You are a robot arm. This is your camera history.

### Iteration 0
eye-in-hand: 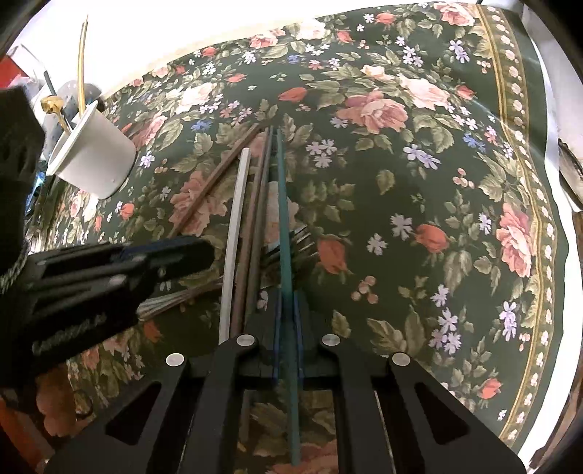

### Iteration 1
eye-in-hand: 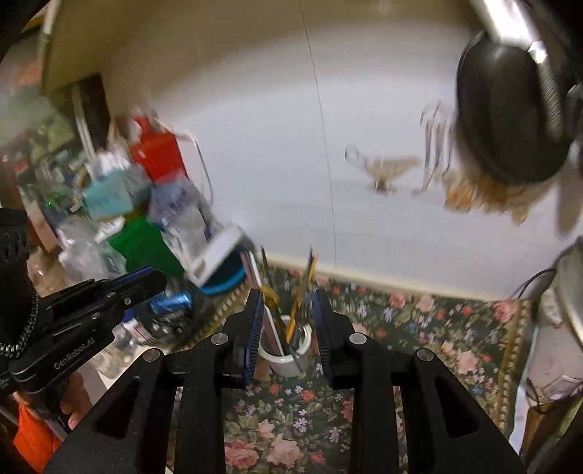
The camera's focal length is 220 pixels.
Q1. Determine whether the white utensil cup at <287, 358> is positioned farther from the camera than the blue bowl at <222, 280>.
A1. No.

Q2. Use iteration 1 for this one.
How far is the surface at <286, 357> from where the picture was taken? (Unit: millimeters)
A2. 318

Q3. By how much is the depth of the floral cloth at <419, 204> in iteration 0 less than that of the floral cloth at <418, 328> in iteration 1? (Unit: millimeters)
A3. 267

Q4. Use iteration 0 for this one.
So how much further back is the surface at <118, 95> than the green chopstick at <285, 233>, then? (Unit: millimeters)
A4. 170

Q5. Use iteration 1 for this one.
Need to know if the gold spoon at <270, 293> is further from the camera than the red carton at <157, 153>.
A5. No.

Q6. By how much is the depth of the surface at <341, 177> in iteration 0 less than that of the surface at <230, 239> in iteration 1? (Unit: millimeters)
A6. 368

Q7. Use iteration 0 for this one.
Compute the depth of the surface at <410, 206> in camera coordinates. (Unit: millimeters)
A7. 121

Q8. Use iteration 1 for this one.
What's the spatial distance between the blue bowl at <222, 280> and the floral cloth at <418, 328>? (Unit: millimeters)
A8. 480

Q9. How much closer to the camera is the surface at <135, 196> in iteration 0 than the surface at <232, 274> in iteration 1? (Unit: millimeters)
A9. 384

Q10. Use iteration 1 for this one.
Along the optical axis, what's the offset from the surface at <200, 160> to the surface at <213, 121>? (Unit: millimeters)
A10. -91

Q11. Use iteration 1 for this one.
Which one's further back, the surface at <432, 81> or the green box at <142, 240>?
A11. green box at <142, 240>

